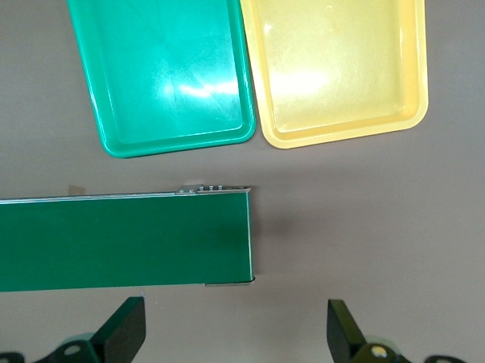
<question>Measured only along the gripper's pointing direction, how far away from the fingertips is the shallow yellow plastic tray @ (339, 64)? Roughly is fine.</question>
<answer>36 centimeters</answer>
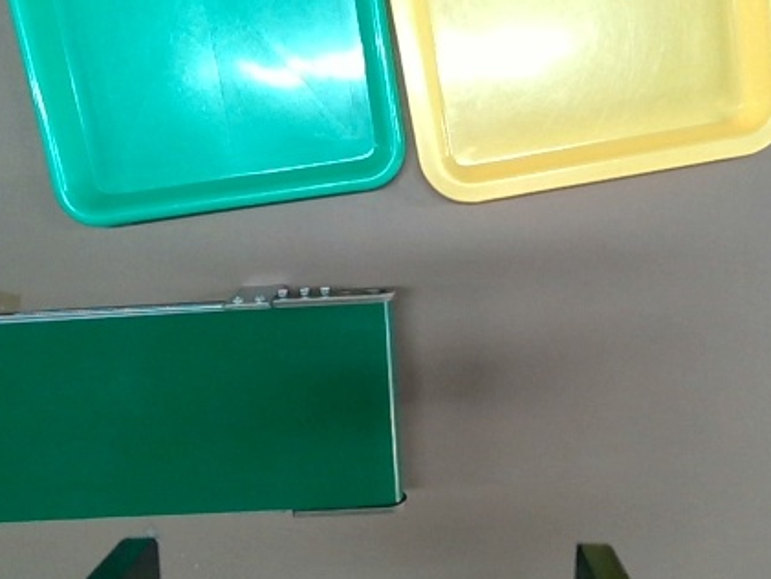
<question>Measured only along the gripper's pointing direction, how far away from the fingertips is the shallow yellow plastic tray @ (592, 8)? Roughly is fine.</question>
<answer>36 centimeters</answer>
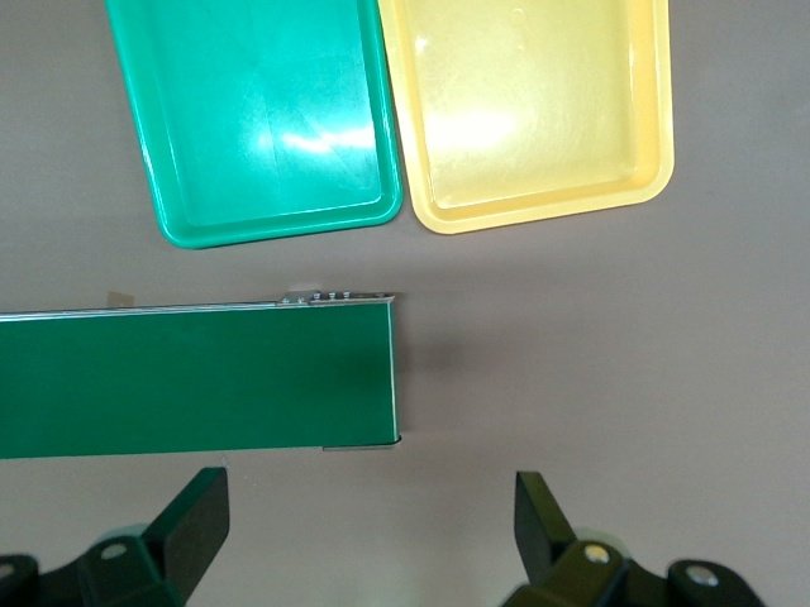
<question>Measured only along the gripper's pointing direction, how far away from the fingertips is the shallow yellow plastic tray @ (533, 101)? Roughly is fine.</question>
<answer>36 centimeters</answer>
